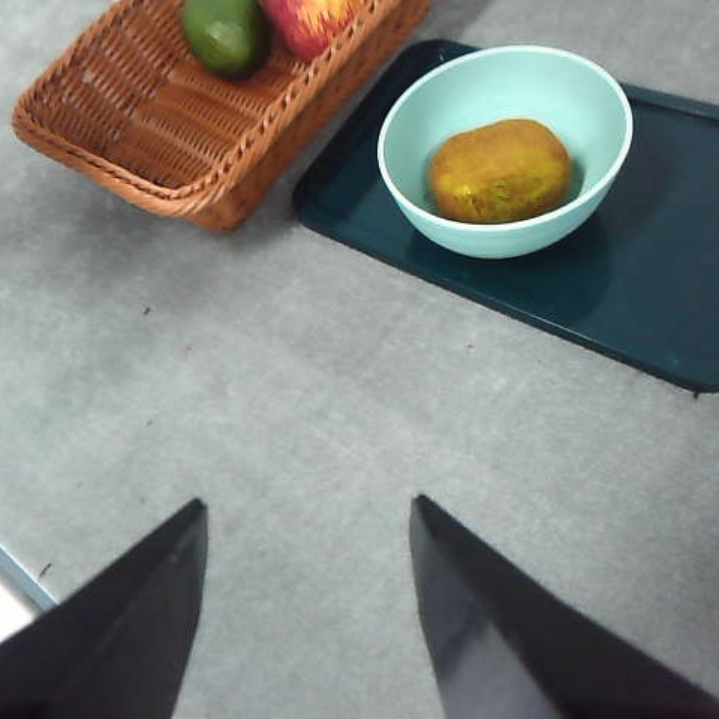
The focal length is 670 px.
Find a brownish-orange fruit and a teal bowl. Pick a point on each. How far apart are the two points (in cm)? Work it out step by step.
Brownish-orange fruit: at (501, 170), depth ≈ 33.8 cm
Teal bowl: at (421, 176), depth ≈ 37.3 cm
Gap in the image plane ≈ 3.4 cm
Depth gap = 37.3 - 33.8 = 3.5 cm
Total distance = sqrt(gap in the image plane^2 + depth gap^2) = sqrt(3.4^2 + 3.5^2) = 4.9 cm
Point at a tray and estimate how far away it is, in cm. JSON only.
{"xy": [668, 285], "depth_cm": 33.3}
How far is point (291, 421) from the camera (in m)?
0.357
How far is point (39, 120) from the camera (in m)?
0.458
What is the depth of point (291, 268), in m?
0.405
